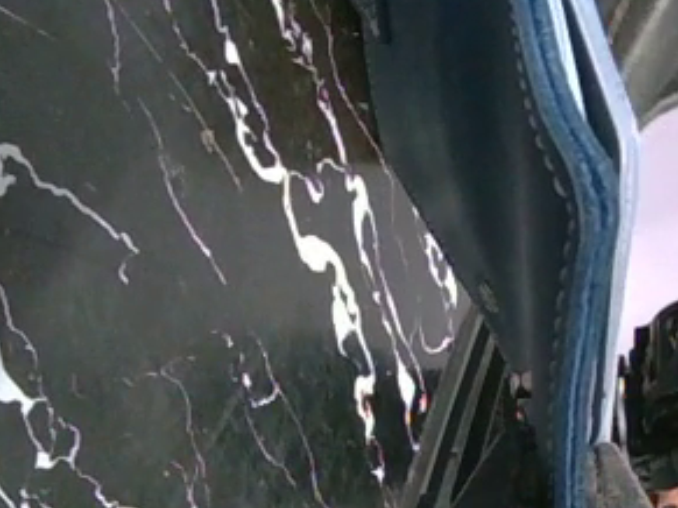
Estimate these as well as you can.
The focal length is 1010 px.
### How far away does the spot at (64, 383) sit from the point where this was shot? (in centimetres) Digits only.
22.4

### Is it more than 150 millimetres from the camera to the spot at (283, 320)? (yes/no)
yes

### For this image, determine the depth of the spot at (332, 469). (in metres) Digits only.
0.331

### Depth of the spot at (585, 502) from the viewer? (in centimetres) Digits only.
10.7

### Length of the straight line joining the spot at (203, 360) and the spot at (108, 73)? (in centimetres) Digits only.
7.3

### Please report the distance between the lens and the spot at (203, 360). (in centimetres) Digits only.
27.3

